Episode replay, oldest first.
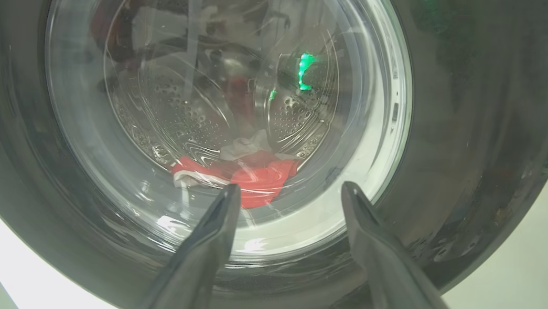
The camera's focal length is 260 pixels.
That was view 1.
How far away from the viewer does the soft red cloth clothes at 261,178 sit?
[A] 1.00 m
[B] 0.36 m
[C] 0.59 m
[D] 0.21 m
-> B
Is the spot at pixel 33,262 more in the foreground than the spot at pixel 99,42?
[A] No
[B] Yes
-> A
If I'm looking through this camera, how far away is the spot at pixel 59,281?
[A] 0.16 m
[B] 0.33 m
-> B
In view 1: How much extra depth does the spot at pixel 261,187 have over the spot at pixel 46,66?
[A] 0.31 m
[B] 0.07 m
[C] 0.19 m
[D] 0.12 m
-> D
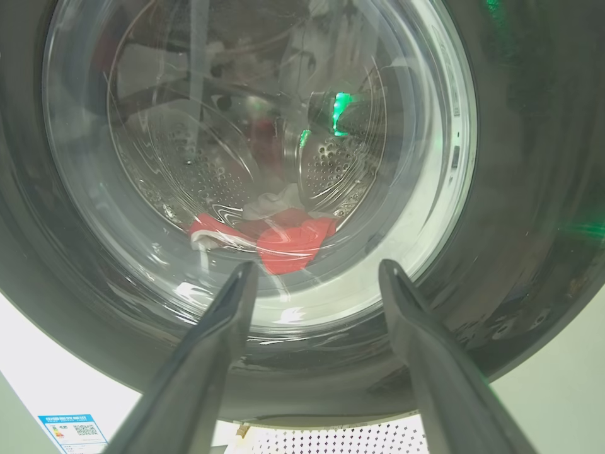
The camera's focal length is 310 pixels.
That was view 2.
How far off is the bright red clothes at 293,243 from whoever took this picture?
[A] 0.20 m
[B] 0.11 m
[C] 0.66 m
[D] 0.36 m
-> D
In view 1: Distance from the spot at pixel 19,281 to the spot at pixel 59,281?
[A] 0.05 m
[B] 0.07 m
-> A
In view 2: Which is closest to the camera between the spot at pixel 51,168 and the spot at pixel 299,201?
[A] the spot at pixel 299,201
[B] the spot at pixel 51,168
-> B
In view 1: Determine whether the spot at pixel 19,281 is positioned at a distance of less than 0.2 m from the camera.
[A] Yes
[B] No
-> B
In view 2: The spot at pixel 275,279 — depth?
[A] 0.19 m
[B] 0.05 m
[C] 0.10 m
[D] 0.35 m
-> D
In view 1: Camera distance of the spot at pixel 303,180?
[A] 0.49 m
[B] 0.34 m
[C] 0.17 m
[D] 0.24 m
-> B
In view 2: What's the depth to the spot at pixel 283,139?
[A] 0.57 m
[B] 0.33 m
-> B
